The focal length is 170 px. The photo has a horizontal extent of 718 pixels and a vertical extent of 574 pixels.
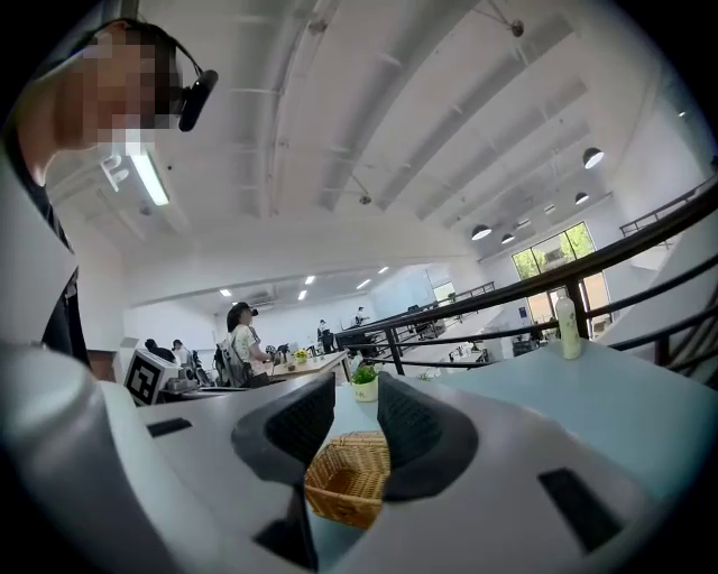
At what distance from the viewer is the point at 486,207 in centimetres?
425.0

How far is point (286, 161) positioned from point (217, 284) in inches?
81.87

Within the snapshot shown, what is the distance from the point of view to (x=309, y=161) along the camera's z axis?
2.27 meters

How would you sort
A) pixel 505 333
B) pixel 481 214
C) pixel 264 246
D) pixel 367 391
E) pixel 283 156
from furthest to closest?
pixel 481 214, pixel 264 246, pixel 283 156, pixel 505 333, pixel 367 391

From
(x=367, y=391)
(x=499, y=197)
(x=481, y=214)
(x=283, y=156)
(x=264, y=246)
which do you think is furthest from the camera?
(x=481, y=214)

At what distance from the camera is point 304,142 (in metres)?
1.93

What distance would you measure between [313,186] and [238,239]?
1641 mm

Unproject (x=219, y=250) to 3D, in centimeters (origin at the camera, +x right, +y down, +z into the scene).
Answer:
(-228.0, -64.9, 228.7)

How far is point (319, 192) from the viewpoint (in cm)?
297.6

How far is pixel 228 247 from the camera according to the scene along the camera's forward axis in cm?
236.6

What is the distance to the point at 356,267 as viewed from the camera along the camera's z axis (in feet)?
11.24

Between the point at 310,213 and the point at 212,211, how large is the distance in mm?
1841

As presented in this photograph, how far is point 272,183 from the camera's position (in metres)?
2.15

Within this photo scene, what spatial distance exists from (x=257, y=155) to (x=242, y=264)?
1.64 m

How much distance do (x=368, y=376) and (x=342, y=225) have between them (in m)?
3.38

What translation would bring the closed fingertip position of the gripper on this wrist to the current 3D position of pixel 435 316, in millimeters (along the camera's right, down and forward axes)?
(531, 128, 967)

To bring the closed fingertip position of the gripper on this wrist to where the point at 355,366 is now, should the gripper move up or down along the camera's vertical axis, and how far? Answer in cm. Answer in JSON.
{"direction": "down", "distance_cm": 24.1}

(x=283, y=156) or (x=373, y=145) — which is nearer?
(x=283, y=156)

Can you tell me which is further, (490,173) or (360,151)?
(490,173)

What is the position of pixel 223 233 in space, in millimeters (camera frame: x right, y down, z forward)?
(-2303, -967, 2377)

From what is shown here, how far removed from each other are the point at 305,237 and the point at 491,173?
15.406 feet

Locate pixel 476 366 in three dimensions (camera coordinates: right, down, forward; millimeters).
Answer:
(741, 478, 883)

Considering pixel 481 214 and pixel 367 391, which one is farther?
pixel 481 214

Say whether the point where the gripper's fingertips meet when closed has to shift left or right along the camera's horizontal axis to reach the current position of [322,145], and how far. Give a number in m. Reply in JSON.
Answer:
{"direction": "left", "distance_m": 0.530}

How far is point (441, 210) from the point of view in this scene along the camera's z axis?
14.271 feet

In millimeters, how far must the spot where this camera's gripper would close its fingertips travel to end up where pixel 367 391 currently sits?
610

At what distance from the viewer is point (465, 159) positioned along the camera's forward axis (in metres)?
2.82
